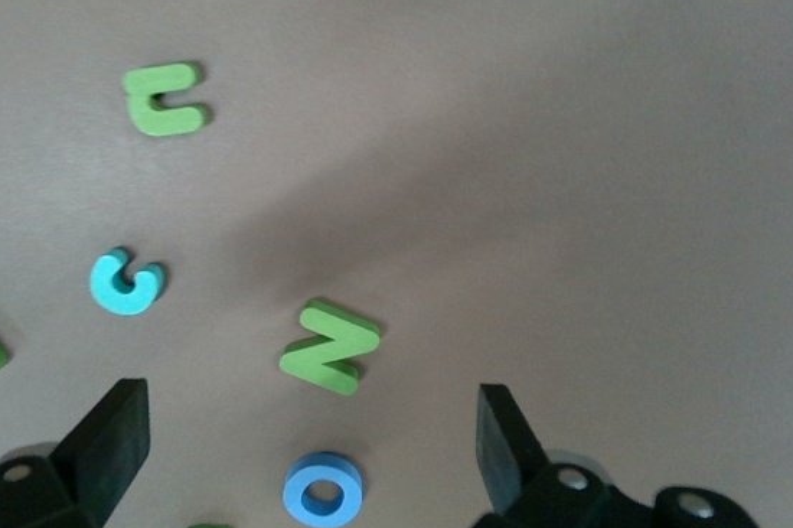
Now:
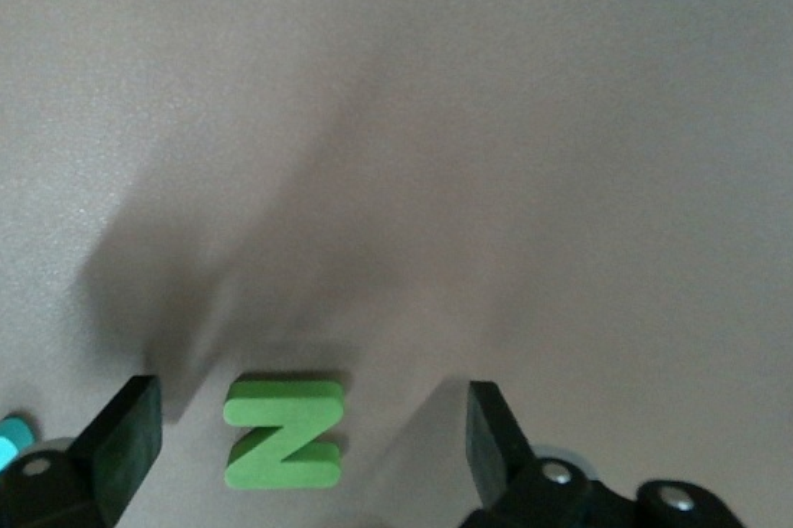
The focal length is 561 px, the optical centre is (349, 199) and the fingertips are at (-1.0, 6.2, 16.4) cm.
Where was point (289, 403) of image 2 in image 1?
[345, 325]
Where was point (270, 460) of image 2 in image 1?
[315, 360]
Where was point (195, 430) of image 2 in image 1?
[272, 321]
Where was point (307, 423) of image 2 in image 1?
[352, 344]
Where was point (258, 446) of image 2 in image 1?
[312, 347]
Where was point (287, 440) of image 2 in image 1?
[333, 351]
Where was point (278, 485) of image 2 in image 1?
[313, 379]
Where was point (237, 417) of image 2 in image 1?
[308, 322]
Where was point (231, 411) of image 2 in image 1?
[306, 316]
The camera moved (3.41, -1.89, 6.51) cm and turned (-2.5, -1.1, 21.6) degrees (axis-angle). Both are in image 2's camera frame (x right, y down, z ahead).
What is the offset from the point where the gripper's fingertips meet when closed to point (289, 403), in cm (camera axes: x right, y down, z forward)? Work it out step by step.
Match in image 1: (345, 325)
Lens distortion: small
Without the rotation = (345, 325) rotated by (2.5, 1.1, -21.6) degrees = (397, 291)
Parallax in y = 291 - 403 = -112 px
Pixels from centre = 291 - 199 = 92 px
Depth = (focal length * move down - pixels from centre * move ahead) / parallax = (561 * (-1.89) - 92 * 6.51) / (-112) = (-1060.29 - 598.92) / (-112) = -1659.21 / (-112) = 14.8 cm
Right of the camera = (x - centre x) * depth / focal length = (289 - 349) * 14.8 / 561 = -1.6 cm
Down from the camera = (y - centre y) * depth / focal length = (403 - 199) * 14.8 / 561 = 5.4 cm
From the fingertips = (right, down, depth) - fingertips = (-1.6, 5.4, 14.8) - (-1.0, 6.2, 16.4) = (-0.6, -0.8, -1.6) cm
Between the fingers? yes
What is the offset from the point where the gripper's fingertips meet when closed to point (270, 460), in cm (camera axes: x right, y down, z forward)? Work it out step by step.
Match in image 1: (315, 360)
Lens distortion: small
Without the rotation = (315, 360) rotated by (2.5, 1.1, -21.6) degrees = (382, 334)
Parallax in y = 334 - 460 = -126 px
Pixels from centre = 334 - 199 = 135 px
Depth = (focal length * move down - pixels from centre * move ahead) / parallax = (561 * (-1.89) - 135 * 6.51) / (-126) = (-1060.29 - 878.85) / (-126) = -1939.14 / (-126) = 15.4 cm
Right of the camera = (x - centre x) * depth / focal length = (270 - 349) * 15.4 / 561 = -2.2 cm
Down from the camera = (y - centre y) * depth / focal length = (460 - 199) * 15.4 / 561 = 7.2 cm
From the fingertips = (right, down, depth) - fingertips = (-2.2, 7.2, 15.4) - (-1.0, 6.2, 16.4) = (-1.2, 1.0, -1.0) cm
Between the fingers? yes
